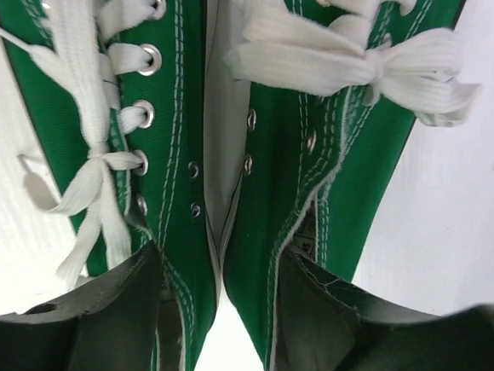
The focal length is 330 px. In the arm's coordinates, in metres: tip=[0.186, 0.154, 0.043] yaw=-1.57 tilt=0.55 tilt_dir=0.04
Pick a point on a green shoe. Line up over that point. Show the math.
Green shoe: at (336, 104)
Spot straight below the gripper: (220, 214)
Error right in the picture: about 0.038 m
Error up in the picture: about 0.061 m
Picture right, in the arm's axes = (cos(yaw), sin(yaw)) = (cos(-1.57), sin(-1.57)) = (0.001, -1.000)
Picture up, in the arm's axes = (-sin(yaw), cos(yaw)) = (1.000, 0.001)
Move = error right * picture right + error up * picture up = 0.038 * (0.001, -1.000) + 0.061 * (1.000, 0.001) = (0.061, -0.038) m
New position = tip + move = (0.186, 0.154) + (0.061, -0.038) = (0.247, 0.116) m
Length of the move = sqrt(0.061^2 + (-0.038)^2) = 0.072 m
Lined up before the move (within 0.02 m)? 0.072 >= 0.02, so no
